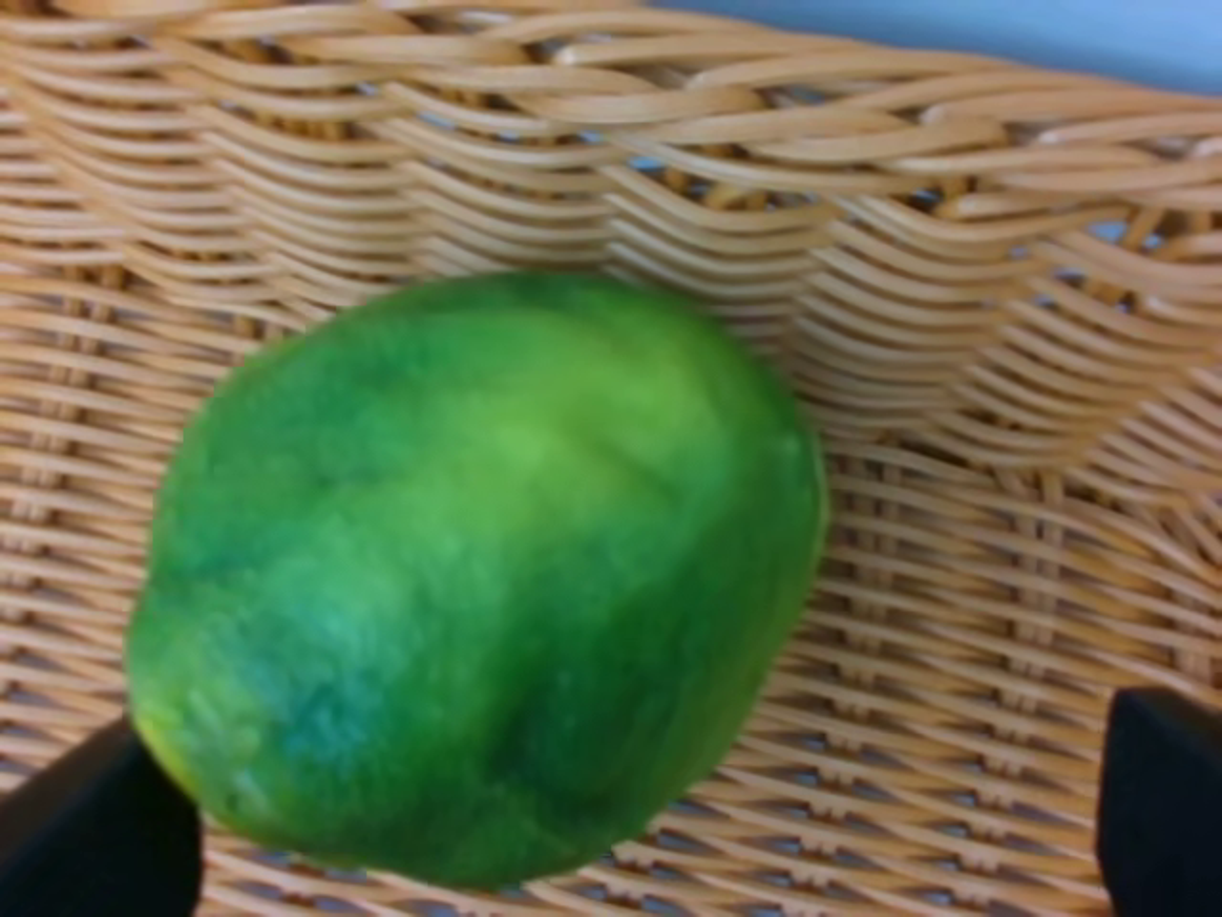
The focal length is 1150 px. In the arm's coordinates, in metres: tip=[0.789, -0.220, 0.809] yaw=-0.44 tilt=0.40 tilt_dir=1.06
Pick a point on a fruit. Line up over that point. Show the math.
Fruit: pixel (478, 572)
Where the gripper would land: (654, 762)
Offset right in the image ≈ -0.016 m
Offset up in the image ≈ 0.022 m
Image right, in the arm's axes = (cos(yaw), sin(yaw)) = (cos(-0.44), sin(-0.44)) = (0.905, -0.426)
Image up, in the arm's axes = (-sin(yaw), cos(yaw)) = (0.426, 0.905)
Move = offset right × image right + offset up × image up = -0.016 × (0.905, -0.426) + 0.022 × (0.426, 0.905) = (-0.005, 0.027) m
New position = tip + move = (0.789, -0.220) + (-0.005, 0.027) = (0.784, -0.193) m
Distance to move = √((-0.005)² + 0.027²) = 0.027 m
Lined up to begin with (within 0.02 m)? 0.027 ≥ 0.02, so no
